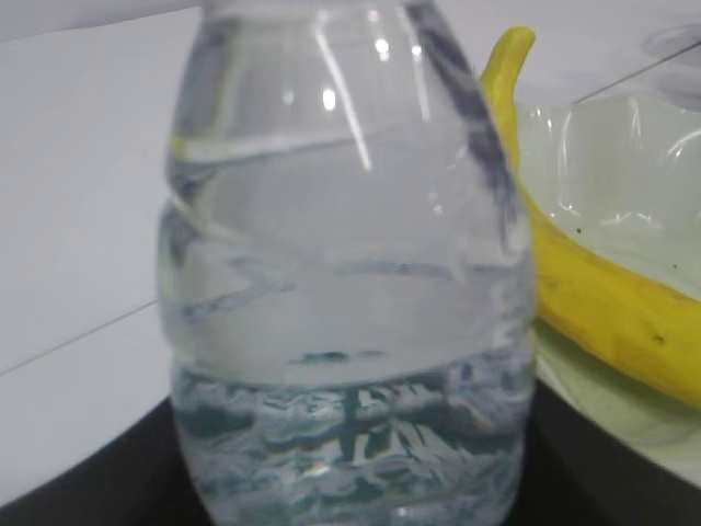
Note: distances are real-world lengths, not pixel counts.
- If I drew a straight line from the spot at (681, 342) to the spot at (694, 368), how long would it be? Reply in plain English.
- Measured point to point, the spot at (681, 342) and the spot at (694, 368) are 0.010m apart.
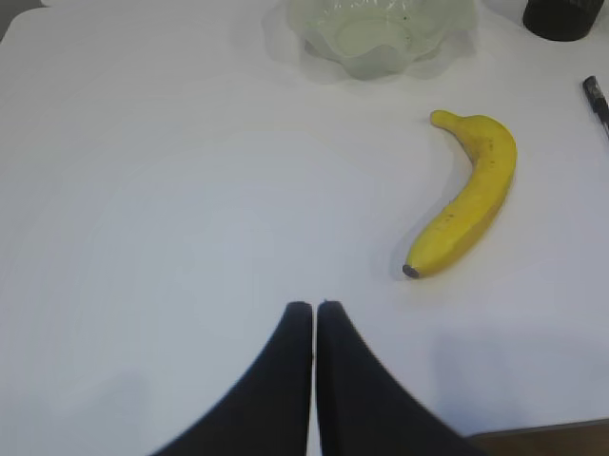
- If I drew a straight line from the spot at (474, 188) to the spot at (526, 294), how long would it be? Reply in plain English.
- Measured point to point, the spot at (474, 188) and the spot at (526, 294) are 0.091m apart.
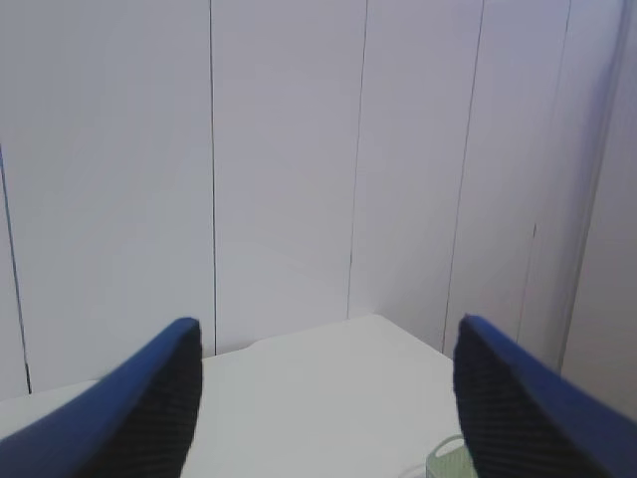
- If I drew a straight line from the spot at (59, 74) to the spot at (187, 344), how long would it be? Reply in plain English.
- Measured point to point, the spot at (59, 74) and the spot at (187, 344) are 1.000m apart.
